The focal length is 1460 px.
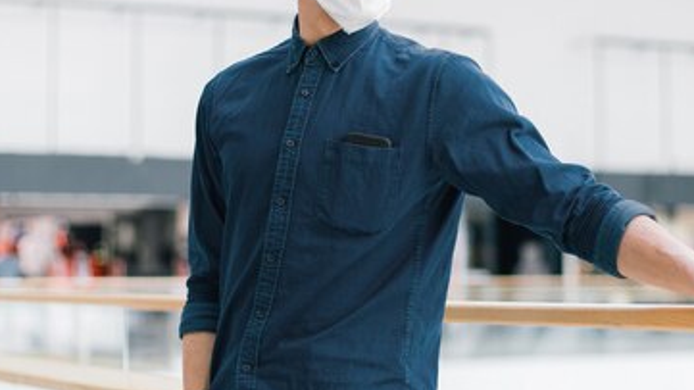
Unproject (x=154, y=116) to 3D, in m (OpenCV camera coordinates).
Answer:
(-3.21, -1.32, 24.50)

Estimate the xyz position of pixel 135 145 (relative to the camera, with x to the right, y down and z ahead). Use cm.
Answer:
(-350, -83, 2434)

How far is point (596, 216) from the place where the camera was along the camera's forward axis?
6.64 ft

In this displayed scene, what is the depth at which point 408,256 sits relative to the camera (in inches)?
88.8

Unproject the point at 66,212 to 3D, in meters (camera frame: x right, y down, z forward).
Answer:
(-4.70, 0.29, 24.64)

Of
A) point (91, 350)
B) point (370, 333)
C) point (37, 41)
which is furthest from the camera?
point (37, 41)

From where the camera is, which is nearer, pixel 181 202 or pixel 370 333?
pixel 370 333

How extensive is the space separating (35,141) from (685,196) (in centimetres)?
1201

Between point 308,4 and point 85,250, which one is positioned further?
point 85,250

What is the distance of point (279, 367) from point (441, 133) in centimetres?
43

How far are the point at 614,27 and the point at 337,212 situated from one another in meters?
26.1

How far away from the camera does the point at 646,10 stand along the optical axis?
1102 inches

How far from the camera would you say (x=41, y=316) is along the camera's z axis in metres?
13.9

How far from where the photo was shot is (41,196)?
23641 mm

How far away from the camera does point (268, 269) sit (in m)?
2.25

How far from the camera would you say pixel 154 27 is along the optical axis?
24.6 m

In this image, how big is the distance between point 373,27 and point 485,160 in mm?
364

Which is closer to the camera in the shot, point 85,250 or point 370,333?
point 370,333

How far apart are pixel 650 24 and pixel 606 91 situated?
1673 millimetres

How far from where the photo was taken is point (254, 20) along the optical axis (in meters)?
25.2

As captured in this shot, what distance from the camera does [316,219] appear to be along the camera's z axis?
2.23m

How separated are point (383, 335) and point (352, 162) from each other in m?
0.27

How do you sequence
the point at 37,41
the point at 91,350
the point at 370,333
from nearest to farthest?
1. the point at 370,333
2. the point at 91,350
3. the point at 37,41
